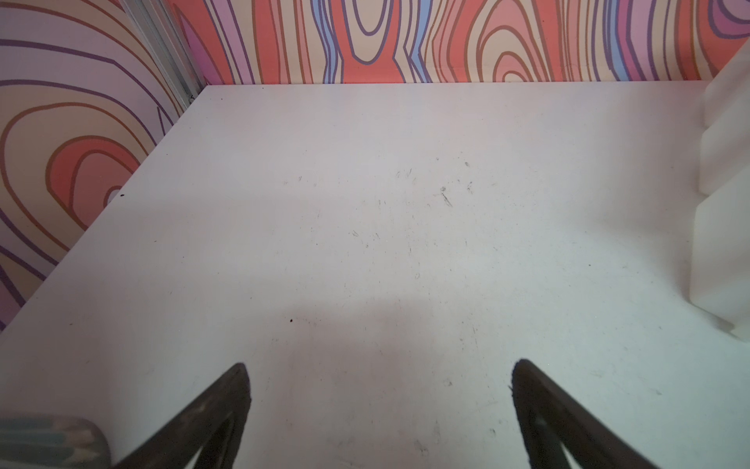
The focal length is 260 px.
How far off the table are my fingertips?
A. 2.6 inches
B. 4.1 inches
A.
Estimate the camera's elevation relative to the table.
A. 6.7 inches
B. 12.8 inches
A.
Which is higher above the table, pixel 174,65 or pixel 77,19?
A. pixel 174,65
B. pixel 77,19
B.
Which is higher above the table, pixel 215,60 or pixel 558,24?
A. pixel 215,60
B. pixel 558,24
B.
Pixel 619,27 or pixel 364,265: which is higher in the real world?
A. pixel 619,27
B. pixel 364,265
A.
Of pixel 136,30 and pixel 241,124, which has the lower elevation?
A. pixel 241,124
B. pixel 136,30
A.
